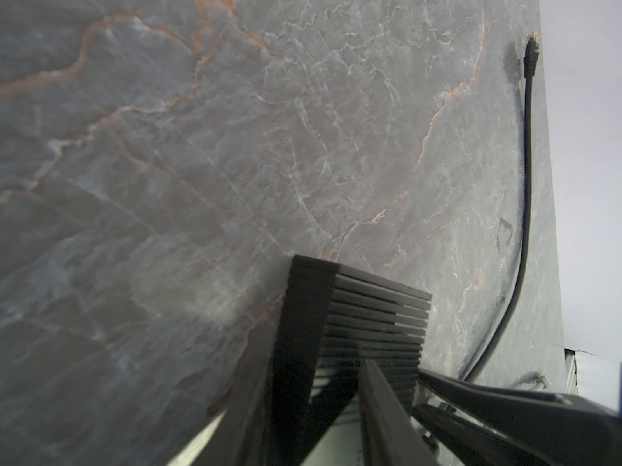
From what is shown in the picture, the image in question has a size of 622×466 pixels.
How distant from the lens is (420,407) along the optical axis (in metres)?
0.14

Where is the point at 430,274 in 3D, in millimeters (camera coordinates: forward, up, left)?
(181, -27, -81)

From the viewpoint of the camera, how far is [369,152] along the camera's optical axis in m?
0.14

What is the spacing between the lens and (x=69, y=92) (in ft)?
0.22

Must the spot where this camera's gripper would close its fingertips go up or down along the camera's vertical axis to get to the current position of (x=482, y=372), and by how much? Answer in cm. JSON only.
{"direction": "down", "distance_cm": 6.9}

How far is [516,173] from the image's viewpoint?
0.967 feet

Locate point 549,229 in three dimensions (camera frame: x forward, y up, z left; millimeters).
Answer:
(404, 5, -365)

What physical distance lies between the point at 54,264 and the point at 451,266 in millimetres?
218

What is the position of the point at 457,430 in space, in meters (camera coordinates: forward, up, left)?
(0.129, -0.090, -0.071)

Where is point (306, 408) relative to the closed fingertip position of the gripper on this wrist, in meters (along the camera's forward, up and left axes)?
(-0.012, -0.001, 0.000)

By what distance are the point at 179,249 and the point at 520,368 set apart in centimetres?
39.5

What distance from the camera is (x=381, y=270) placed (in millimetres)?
147

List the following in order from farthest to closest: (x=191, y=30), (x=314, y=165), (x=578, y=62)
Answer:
(x=578, y=62)
(x=314, y=165)
(x=191, y=30)

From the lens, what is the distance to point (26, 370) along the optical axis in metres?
0.06

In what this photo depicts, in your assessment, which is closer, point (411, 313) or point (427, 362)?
point (411, 313)

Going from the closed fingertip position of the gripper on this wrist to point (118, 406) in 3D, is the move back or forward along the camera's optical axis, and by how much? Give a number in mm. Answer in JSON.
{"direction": "back", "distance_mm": 20}

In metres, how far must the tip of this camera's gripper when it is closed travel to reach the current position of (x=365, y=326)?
0.03

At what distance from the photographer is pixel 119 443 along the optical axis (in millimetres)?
76

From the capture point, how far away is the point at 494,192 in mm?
252

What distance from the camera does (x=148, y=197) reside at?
78 mm

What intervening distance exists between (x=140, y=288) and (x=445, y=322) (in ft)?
0.64

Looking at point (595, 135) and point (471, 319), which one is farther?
point (595, 135)

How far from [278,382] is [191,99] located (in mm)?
94

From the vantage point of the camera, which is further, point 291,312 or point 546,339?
point 546,339

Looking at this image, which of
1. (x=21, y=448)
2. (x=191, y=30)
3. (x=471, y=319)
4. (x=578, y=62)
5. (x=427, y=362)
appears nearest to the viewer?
(x=21, y=448)

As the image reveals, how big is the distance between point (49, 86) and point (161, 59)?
0.03 metres

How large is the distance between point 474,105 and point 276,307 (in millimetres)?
229
